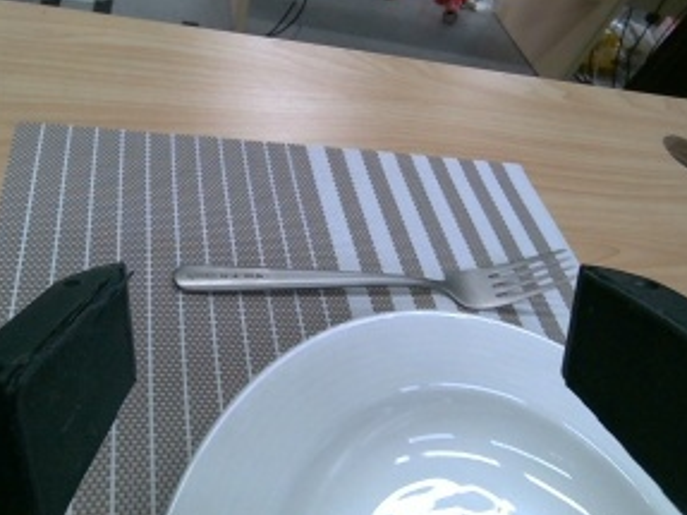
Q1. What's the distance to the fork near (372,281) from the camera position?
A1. approx. 25.0 cm

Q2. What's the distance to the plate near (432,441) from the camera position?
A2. approx. 19.4 cm

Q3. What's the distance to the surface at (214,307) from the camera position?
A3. approx. 21.8 cm

